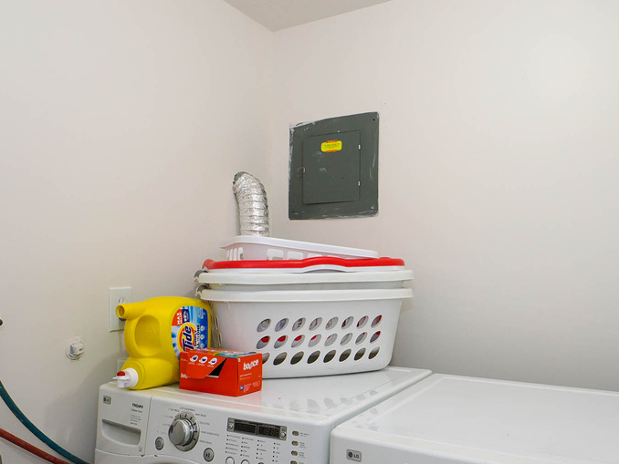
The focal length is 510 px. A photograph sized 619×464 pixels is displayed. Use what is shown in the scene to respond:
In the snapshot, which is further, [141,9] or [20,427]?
[141,9]

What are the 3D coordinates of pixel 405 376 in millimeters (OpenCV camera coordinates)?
(277, 416, 1411)

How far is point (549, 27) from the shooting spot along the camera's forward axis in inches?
63.0

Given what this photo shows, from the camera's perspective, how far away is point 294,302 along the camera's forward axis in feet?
4.34

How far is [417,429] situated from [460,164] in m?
1.03

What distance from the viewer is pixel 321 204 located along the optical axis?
6.59 ft

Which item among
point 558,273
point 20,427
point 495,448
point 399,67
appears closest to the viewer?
point 495,448

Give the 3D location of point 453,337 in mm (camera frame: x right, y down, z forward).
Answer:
(487, 359, 1668)

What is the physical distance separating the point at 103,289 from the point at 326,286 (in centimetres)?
64

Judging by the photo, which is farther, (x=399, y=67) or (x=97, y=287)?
(x=399, y=67)

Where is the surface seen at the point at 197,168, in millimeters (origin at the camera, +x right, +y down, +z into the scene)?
(-386, -218, 1814)

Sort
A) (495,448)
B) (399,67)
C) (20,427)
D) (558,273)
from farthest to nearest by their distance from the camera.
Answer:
1. (399,67)
2. (558,273)
3. (20,427)
4. (495,448)

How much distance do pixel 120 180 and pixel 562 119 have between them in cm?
134

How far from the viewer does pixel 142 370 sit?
1.22m

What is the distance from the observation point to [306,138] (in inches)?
81.8

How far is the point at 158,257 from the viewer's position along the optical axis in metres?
1.64

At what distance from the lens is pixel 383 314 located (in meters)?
1.47

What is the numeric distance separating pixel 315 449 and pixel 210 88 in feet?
4.54

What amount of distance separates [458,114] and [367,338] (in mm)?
833

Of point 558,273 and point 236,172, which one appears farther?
point 236,172

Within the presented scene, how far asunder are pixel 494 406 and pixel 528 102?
99 centimetres

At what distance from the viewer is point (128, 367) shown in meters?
1.24

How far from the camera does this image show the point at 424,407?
1.09 meters
